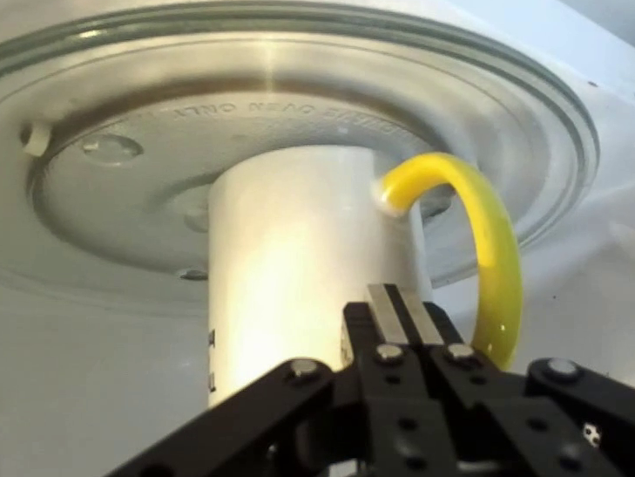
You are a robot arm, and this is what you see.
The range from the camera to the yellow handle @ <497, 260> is 16 cm.
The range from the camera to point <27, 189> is 23 cm.
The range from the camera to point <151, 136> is 20 cm.
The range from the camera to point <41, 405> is 33 cm.
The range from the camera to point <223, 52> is 17 cm.
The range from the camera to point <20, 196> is 23 cm.
